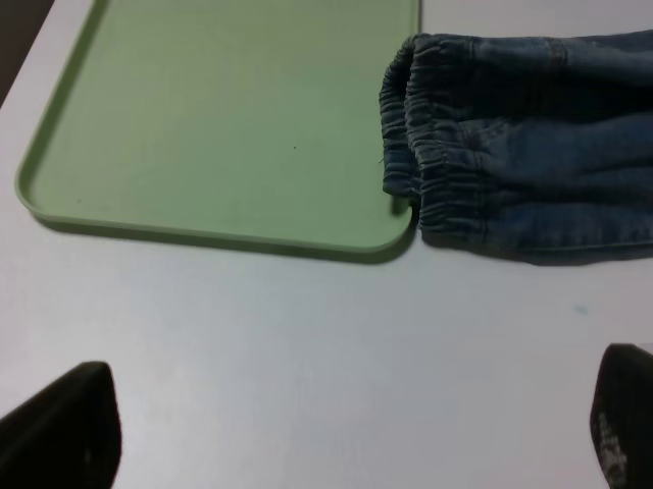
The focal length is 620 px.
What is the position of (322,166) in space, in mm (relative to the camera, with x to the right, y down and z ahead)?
(-3, -54, 435)

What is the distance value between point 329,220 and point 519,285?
13.0cm

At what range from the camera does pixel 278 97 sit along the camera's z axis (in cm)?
46.7

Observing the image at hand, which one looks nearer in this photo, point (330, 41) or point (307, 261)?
point (307, 261)

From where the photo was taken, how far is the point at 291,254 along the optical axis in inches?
15.78

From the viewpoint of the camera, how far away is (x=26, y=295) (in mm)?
376

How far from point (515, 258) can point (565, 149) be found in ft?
0.261

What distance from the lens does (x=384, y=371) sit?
0.364 meters

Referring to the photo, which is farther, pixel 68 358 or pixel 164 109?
pixel 164 109

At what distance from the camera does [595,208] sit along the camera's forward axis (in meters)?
0.412

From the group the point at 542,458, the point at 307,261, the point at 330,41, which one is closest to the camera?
the point at 542,458

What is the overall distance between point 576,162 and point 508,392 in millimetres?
160

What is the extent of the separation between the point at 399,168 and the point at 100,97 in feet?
0.748

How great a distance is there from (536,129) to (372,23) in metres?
0.177

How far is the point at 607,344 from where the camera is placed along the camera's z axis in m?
0.380

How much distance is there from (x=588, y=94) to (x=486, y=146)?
0.073 metres

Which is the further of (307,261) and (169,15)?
(169,15)

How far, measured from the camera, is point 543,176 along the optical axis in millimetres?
408

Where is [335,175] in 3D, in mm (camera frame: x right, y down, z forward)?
(5, -47, 432)

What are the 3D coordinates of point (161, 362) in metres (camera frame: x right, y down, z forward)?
(-0.096, 0.068, 0.359)

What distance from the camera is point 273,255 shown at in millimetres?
400

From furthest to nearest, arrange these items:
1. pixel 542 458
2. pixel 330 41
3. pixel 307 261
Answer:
pixel 330 41
pixel 307 261
pixel 542 458

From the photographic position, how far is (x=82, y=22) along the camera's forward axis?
49.9 cm
